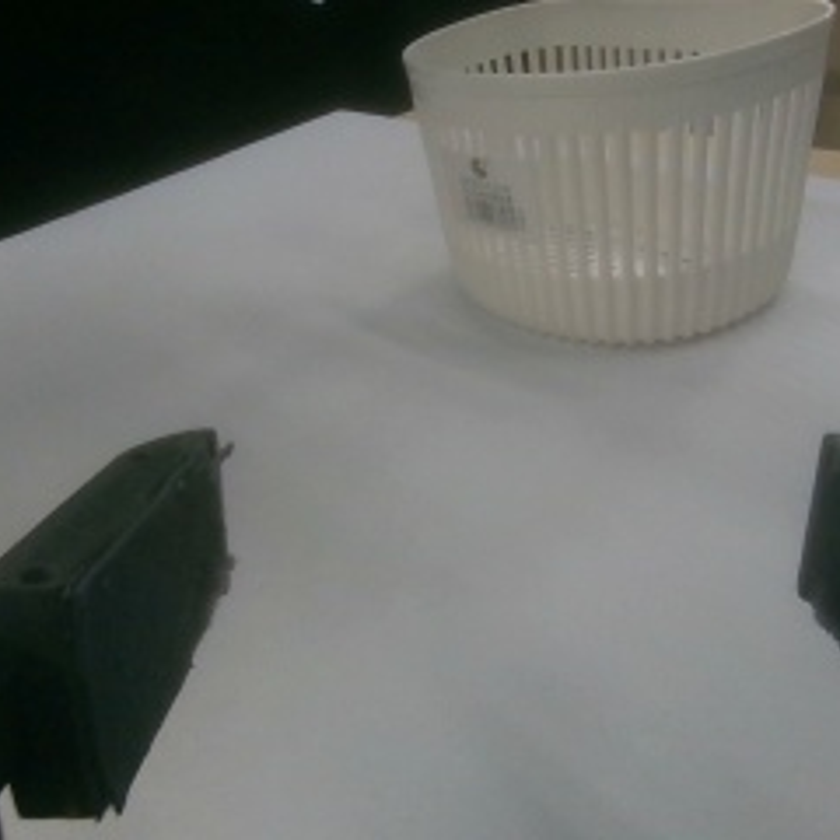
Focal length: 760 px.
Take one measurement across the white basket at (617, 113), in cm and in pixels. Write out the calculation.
True size ≈ 13.4 cm
Edge pixels: (432, 171), (803, 171)
Size in pixels = 803 − 432 = 371 px
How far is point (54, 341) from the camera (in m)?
0.37
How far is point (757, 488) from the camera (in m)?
0.22
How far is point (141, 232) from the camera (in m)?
0.48
